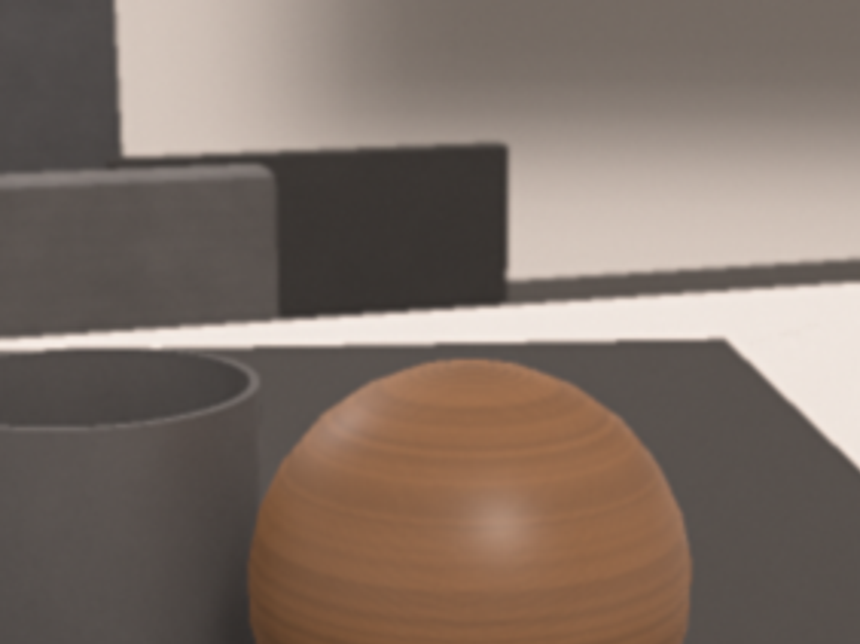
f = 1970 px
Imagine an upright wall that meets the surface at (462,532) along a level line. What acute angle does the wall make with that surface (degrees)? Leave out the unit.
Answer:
29
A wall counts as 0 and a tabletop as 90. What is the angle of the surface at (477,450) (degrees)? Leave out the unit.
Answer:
53
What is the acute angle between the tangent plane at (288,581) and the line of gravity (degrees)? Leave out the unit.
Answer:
13
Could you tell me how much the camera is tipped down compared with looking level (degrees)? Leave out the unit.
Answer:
12
